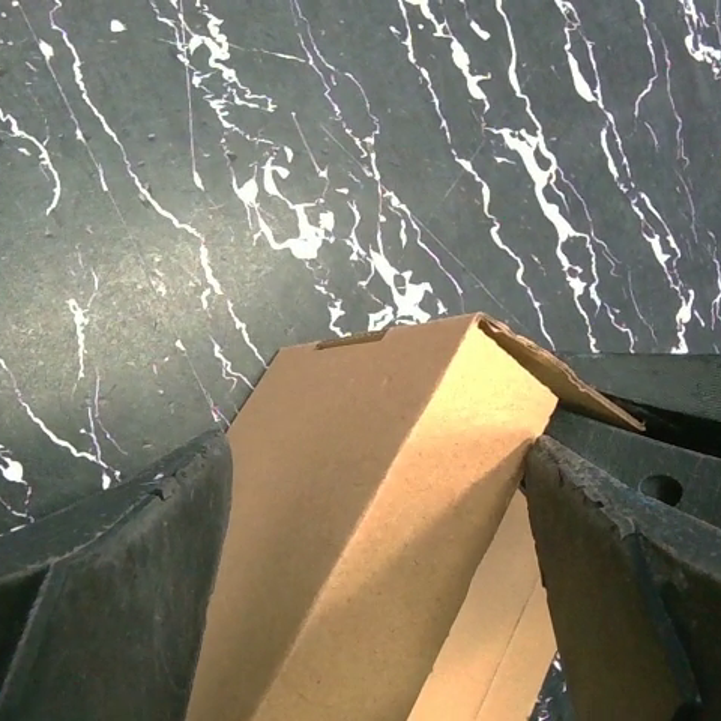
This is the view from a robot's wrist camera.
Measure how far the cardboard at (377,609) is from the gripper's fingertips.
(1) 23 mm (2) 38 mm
(2) 38 mm
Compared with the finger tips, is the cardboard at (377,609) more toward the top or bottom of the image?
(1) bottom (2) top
(1) bottom
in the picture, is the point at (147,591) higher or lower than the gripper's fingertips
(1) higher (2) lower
(2) lower
